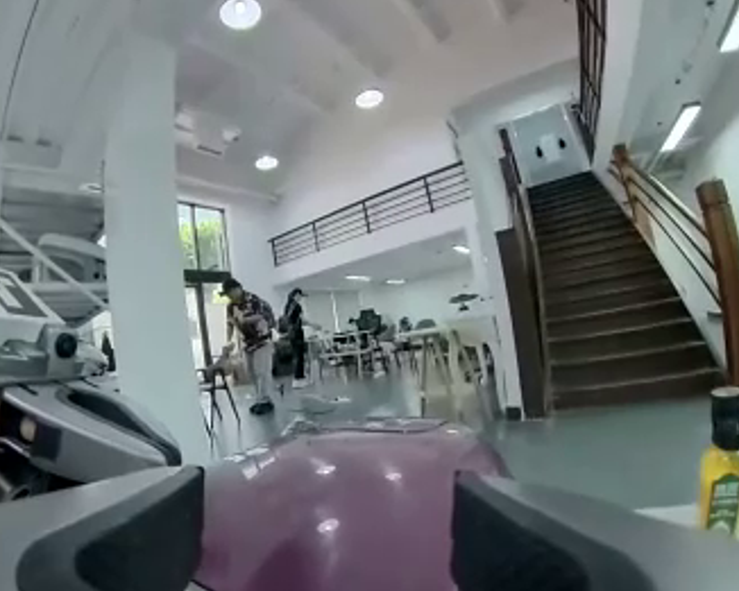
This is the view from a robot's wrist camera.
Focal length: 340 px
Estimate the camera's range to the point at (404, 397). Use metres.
3.64 meters.

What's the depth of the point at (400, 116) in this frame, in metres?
7.10 meters.

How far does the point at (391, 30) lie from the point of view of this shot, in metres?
5.87 meters.

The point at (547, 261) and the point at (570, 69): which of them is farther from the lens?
The point at (570, 69).

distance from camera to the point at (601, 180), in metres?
4.70 meters.

